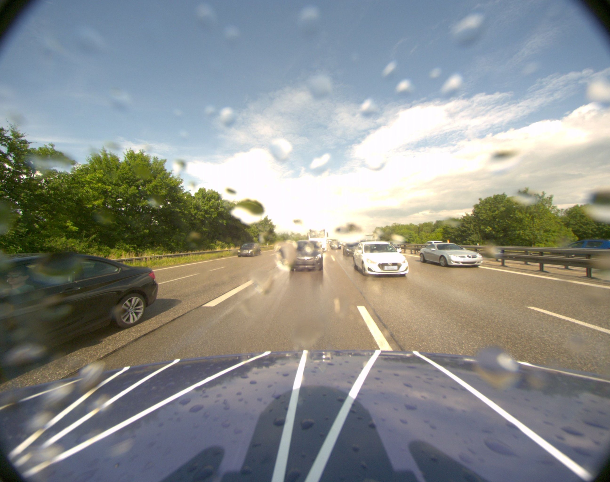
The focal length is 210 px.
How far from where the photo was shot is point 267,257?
23.0 meters

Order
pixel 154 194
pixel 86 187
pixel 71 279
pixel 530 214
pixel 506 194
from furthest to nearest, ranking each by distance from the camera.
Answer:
pixel 506 194
pixel 530 214
pixel 154 194
pixel 86 187
pixel 71 279

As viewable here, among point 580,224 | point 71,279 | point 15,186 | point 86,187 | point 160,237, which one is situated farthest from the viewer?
point 580,224

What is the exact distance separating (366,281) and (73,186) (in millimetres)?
19522

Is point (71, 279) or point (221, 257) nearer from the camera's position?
point (71, 279)

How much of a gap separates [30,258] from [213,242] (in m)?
19.7

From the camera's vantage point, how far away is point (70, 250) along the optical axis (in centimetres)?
1249

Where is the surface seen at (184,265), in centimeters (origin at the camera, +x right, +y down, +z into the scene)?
(-971, 172, 1707)

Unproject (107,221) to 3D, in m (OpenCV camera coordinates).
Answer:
(-15.29, -1.67, 16.50)

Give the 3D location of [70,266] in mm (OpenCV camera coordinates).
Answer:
(-3790, 370, 3449)

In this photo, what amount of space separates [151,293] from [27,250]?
13132 millimetres

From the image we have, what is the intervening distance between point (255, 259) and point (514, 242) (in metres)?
48.1

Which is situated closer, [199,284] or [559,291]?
[559,291]

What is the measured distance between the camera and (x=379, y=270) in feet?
28.3

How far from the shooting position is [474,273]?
1004cm

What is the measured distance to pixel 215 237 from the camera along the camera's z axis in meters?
32.8

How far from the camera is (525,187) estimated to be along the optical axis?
127ft

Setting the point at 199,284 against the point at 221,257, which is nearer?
the point at 199,284

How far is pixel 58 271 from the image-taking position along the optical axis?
312 cm

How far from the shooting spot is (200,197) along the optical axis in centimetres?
2987

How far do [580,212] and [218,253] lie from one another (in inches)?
3754

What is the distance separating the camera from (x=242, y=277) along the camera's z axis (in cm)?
1035

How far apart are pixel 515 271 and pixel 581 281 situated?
2.44 metres
